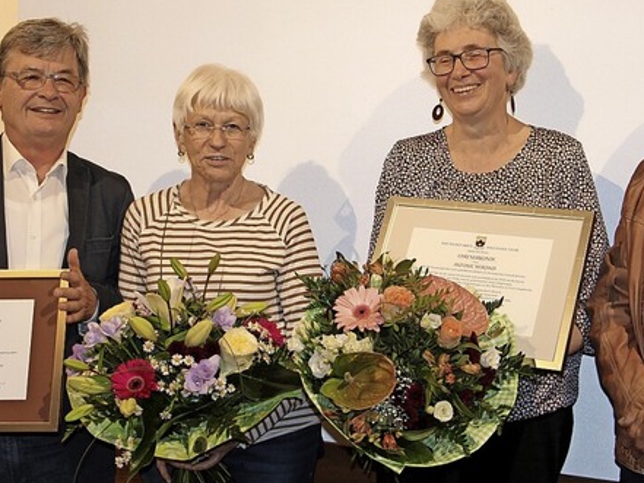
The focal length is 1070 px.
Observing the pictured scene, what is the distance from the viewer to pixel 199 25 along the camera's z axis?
4157mm

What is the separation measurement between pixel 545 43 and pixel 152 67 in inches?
61.7

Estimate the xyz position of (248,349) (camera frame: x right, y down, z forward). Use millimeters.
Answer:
(-170, 252, 2515)

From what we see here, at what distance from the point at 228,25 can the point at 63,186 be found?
1202mm

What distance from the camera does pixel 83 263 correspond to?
3.12 meters

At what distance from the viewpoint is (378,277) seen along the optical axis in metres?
2.48

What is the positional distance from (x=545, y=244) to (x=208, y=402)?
3.15ft

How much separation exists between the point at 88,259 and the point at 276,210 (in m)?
0.59

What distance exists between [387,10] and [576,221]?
135cm

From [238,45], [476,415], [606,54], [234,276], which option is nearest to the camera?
[476,415]

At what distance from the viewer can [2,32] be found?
527 cm

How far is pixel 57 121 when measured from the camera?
10.4 ft

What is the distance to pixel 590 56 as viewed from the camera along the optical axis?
11.5ft

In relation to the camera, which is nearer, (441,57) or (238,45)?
(441,57)

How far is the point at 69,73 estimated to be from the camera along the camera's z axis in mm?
3184

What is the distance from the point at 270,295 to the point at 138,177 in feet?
5.01

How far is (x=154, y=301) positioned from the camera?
8.52ft

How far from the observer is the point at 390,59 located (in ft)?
12.5

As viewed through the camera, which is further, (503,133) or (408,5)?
(408,5)

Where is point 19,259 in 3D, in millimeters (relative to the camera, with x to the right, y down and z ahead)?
(-874, 51, 3124)

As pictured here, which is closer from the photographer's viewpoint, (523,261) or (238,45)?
(523,261)

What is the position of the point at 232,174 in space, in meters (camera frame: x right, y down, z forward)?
(-0.25, -0.19, 2.97)

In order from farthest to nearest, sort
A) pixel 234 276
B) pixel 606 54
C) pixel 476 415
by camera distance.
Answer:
pixel 606 54 → pixel 234 276 → pixel 476 415
